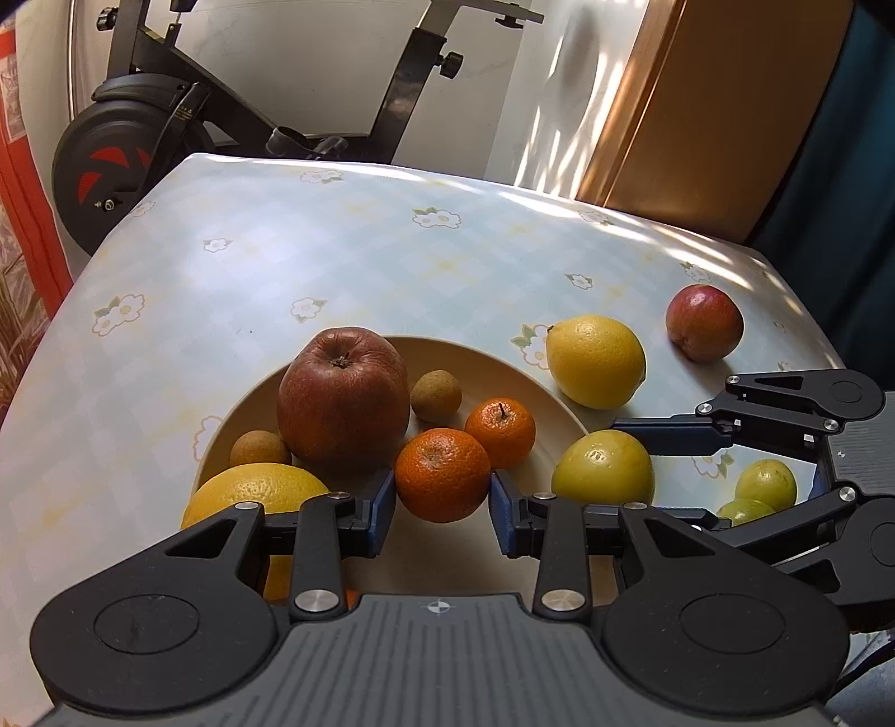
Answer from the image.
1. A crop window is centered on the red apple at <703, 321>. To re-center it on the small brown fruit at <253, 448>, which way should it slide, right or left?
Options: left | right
left
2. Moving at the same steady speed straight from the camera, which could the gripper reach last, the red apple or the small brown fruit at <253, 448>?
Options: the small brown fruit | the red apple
the red apple
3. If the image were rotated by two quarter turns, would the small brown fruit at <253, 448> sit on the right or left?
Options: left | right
right
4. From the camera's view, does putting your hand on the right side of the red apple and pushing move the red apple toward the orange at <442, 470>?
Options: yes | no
yes
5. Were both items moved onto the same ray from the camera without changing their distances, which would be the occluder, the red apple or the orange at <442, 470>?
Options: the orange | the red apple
the orange
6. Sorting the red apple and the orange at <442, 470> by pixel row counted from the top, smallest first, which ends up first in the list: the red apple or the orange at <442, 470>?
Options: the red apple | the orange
the red apple
